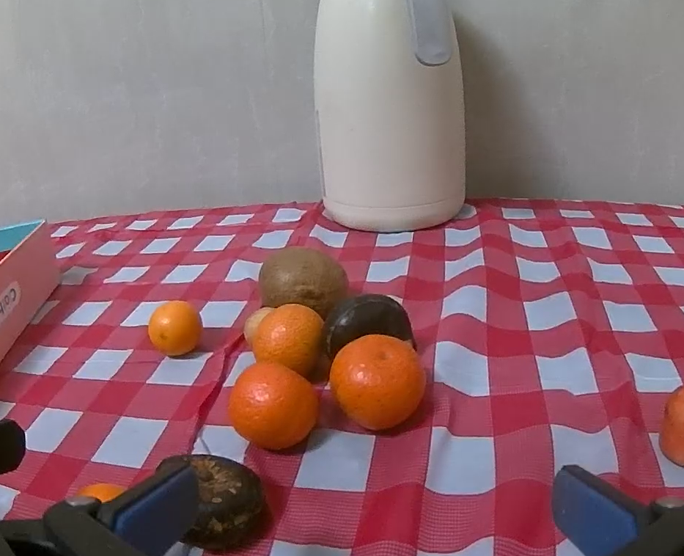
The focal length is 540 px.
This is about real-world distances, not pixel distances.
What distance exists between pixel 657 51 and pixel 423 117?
0.276 metres

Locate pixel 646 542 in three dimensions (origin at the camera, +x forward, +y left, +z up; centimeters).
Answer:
(6.6, -4.6, -3.9)

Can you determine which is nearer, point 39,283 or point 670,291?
point 670,291

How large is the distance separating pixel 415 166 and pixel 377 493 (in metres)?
0.287

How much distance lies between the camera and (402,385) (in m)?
0.218

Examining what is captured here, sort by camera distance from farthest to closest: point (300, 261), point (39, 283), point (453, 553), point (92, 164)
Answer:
1. point (92, 164)
2. point (39, 283)
3. point (300, 261)
4. point (453, 553)

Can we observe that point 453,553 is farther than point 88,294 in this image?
No

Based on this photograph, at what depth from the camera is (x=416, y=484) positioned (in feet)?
0.645

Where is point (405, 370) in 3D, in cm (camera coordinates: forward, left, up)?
(22.1, -2.6, -3.8)

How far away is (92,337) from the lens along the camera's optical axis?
337mm

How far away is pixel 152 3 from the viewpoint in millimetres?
528

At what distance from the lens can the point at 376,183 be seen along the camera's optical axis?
43.0 centimetres

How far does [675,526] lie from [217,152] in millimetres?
581

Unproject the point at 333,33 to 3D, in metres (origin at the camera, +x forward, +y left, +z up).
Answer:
(0.398, 0.008, 0.192)

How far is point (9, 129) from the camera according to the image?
618 millimetres

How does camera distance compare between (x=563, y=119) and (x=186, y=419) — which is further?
(x=563, y=119)

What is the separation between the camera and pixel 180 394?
271mm

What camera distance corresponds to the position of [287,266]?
308 mm

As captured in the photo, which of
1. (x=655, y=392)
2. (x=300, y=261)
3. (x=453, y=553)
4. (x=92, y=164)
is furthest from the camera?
(x=92, y=164)

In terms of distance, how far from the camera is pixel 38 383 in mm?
292

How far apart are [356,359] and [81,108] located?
0.548m

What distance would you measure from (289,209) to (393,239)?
0.135m

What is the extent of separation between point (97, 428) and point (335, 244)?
0.239m
